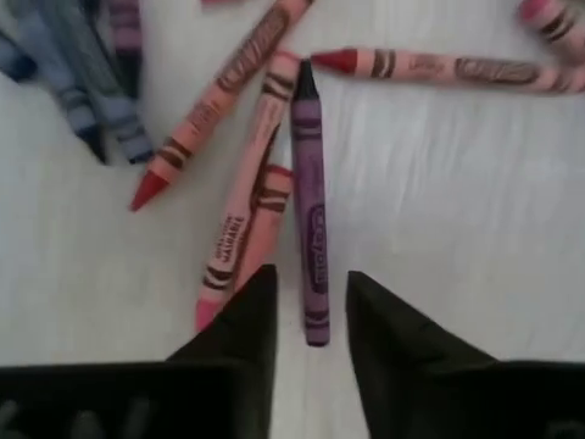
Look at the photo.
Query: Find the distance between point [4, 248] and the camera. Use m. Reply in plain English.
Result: It's about 0.108 m away.
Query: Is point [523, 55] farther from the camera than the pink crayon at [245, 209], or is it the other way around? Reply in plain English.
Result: Point [523, 55], it's more distant.
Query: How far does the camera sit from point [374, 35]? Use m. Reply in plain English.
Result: 0.125 m from the camera.
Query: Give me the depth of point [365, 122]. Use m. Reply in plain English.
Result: Point [365, 122] sits about 0.126 m away.
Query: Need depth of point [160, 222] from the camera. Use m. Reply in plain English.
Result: 0.116 m, roughly.
